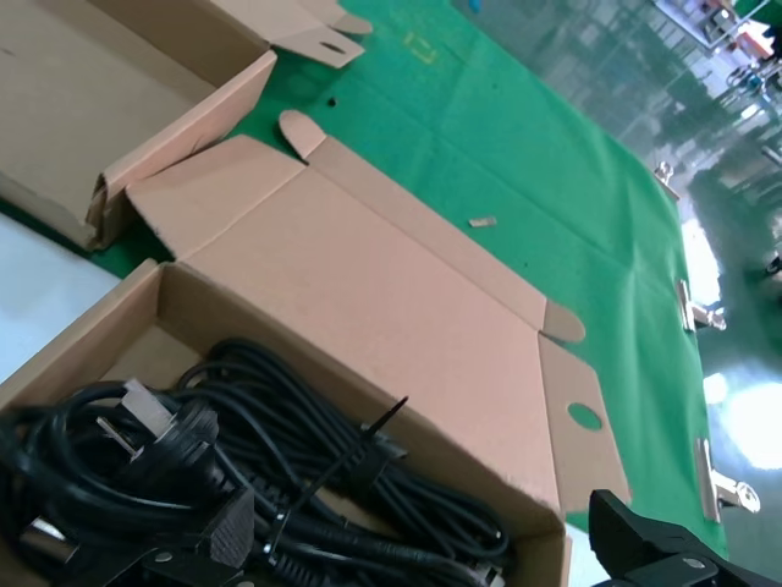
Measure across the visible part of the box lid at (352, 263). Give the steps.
Actual size: about 32.4 cm
Opposite edges: (194, 156), (613, 439)
Apparent size = sqrt((613 - 194)^2 + (439 - 156)^2) = 506 px
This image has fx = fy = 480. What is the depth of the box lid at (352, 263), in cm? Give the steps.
Distance = focal length * actual size / apparent size = 480 * 32.4 / 506 = 30.7 cm
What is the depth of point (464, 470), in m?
0.247
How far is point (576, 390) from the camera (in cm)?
35.0
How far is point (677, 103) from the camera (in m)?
4.019
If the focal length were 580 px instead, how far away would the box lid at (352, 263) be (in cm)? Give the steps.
Distance = focal length * actual size / apparent size = 580 * 32.4 / 506 = 37.1 cm
